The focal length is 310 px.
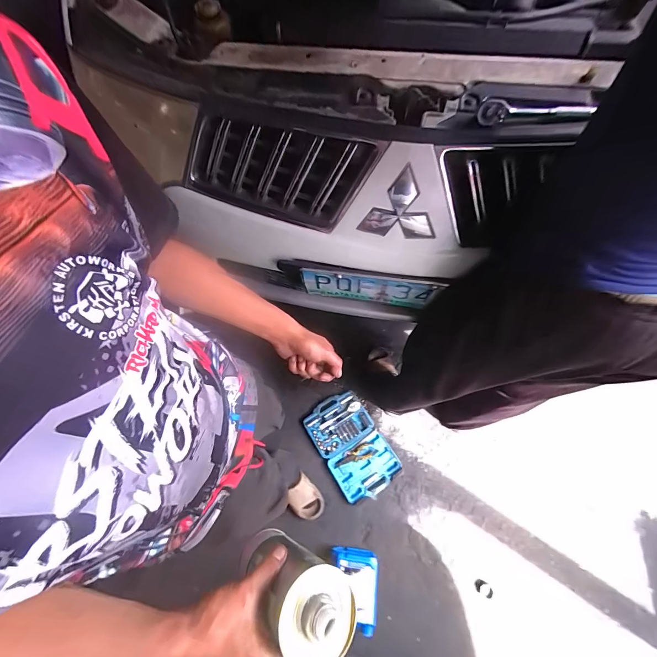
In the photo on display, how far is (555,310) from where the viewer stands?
1.598 feet

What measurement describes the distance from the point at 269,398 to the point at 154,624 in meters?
0.424

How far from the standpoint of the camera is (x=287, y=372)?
1355 millimetres

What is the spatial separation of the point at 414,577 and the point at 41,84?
4.614ft

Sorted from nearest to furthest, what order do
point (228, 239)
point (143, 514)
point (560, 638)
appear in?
point (143, 514)
point (228, 239)
point (560, 638)

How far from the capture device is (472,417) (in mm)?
1066

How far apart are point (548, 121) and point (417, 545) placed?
4.145 feet

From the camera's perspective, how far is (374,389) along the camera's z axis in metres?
1.249

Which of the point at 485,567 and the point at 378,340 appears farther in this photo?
the point at 378,340

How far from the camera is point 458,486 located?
116.5cm

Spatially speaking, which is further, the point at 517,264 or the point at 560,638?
the point at 560,638

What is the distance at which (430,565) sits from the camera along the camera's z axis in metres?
1.071

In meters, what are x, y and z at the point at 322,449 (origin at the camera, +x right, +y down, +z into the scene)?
(-0.023, 0.478, 1.219)

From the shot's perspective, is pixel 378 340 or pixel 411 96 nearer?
pixel 411 96

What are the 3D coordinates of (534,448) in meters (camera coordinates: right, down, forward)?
(0.879, 0.512, 1.311)

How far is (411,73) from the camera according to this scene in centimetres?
54.2

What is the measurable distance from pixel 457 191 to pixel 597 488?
52.74 inches

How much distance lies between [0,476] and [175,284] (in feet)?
0.924

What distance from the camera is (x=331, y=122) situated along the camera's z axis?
538mm

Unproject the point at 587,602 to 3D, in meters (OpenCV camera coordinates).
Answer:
(0.847, 0.895, 1.006)

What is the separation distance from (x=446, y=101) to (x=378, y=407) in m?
1.055

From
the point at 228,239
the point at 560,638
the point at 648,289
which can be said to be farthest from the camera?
the point at 560,638

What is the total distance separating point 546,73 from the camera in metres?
0.547
